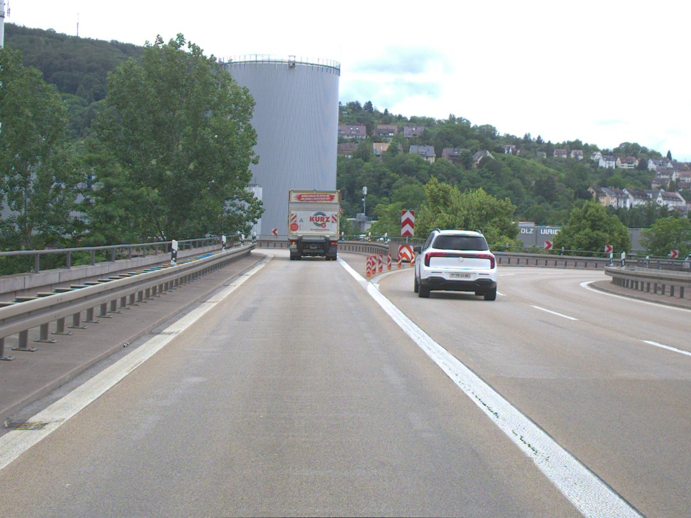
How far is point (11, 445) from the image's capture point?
10514 millimetres

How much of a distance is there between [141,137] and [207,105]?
401 centimetres

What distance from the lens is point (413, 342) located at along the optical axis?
21.2 m

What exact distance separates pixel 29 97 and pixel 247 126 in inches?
469

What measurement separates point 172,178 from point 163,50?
22.4 ft

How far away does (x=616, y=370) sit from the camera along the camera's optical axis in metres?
17.4

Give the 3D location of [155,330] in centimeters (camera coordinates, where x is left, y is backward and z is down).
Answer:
(282, -2193, 105)

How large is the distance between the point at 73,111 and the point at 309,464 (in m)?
66.7

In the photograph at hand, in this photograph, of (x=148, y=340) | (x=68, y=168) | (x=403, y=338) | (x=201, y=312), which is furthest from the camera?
(x=68, y=168)

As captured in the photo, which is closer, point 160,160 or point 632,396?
point 632,396

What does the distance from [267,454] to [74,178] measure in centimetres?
6613

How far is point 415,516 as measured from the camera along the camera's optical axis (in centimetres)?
822

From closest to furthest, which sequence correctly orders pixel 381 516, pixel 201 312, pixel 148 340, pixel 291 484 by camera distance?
pixel 381 516
pixel 291 484
pixel 148 340
pixel 201 312

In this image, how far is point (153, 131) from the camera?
259 feet

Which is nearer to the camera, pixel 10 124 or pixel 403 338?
pixel 403 338

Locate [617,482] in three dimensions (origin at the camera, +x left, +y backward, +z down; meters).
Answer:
(-1.71, -9.32, 1.40)

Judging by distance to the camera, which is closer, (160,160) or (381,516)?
(381,516)

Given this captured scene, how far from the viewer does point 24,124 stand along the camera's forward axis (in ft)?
248

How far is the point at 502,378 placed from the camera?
1611 cm

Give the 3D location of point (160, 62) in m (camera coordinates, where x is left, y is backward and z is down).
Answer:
(9.97, -79.74, -10.53)

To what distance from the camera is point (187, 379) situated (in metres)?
15.4

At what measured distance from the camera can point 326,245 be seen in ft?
240

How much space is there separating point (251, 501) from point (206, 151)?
69630 millimetres
